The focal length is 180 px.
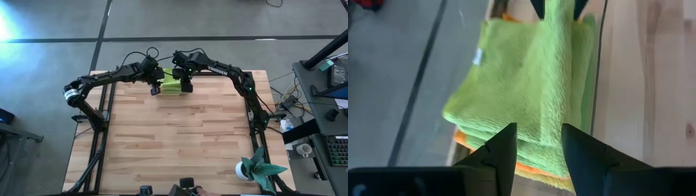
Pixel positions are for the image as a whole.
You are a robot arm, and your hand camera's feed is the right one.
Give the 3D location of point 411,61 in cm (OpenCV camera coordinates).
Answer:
(-100.4, -33.9, 156.2)

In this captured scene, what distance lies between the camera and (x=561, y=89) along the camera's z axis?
0.494 feet

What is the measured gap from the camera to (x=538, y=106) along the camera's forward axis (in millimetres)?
169

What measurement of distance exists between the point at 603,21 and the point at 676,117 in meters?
0.166

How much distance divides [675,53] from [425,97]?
1555 mm

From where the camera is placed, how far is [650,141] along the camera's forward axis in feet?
0.699

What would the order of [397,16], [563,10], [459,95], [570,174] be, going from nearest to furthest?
[570,174] < [563,10] < [459,95] < [397,16]

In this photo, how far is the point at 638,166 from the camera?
0.188ft

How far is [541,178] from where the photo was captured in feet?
0.682

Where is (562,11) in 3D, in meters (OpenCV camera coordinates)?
(0.039, -0.087, 0.174)

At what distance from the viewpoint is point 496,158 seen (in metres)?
0.063

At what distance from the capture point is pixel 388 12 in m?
1.816

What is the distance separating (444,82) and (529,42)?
53.30 inches

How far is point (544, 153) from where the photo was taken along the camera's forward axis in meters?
0.157

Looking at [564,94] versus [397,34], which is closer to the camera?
[564,94]

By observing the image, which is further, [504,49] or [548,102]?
[504,49]

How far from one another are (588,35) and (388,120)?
1.774 meters
